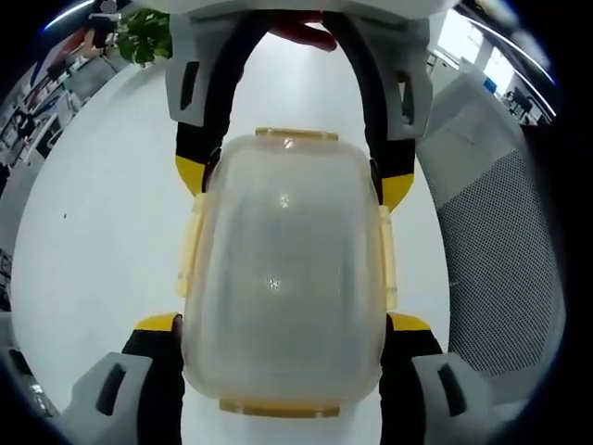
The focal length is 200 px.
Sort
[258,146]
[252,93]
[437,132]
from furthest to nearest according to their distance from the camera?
[252,93], [437,132], [258,146]

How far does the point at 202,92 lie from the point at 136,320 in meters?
0.213

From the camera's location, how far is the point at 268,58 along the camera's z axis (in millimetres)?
361

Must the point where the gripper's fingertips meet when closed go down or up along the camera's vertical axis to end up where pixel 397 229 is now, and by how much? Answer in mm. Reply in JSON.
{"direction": "up", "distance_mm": 45}

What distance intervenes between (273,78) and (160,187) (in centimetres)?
29.1

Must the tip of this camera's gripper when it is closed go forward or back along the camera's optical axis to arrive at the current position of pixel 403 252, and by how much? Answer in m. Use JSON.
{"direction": "forward", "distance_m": 0.051}

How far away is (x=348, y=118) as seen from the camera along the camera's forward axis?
255mm

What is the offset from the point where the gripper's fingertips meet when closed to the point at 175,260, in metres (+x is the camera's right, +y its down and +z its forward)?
(-0.111, -0.015, 0.043)

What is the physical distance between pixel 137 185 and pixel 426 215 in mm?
372

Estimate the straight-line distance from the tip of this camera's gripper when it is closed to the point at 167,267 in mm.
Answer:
127

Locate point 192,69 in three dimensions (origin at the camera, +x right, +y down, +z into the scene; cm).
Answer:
(-4.6, -7.2, 6.1)

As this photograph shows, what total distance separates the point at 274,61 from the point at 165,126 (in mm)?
302

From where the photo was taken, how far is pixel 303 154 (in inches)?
6.06

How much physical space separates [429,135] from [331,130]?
0.578 feet

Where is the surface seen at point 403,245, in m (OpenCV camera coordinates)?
(0.116, 0.021, 0.178)

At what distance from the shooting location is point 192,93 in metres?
0.071

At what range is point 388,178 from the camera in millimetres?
101

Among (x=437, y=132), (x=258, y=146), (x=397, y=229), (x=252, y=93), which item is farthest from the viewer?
(x=252, y=93)

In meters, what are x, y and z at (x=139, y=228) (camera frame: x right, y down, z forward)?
(-0.177, 0.005, 0.179)

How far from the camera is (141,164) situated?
218 millimetres

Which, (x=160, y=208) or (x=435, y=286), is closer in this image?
(x=435, y=286)

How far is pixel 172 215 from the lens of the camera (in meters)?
0.186

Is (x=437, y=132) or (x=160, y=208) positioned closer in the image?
(x=160, y=208)

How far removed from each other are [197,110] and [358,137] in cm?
22.0

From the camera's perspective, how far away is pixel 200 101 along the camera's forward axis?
2.86 inches

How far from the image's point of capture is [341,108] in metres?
0.265

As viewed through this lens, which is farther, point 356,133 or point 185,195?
point 356,133
